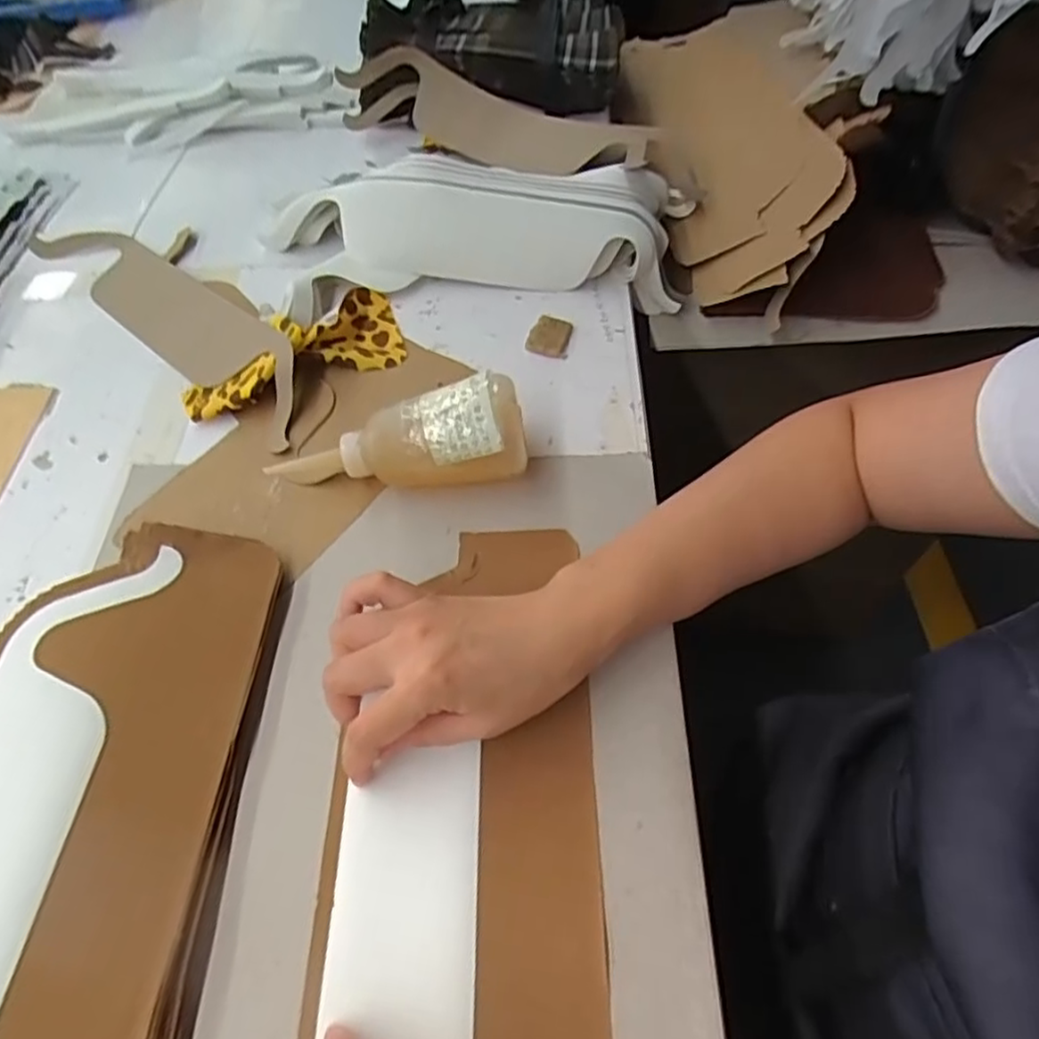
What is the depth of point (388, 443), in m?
0.42
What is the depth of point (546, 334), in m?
0.53
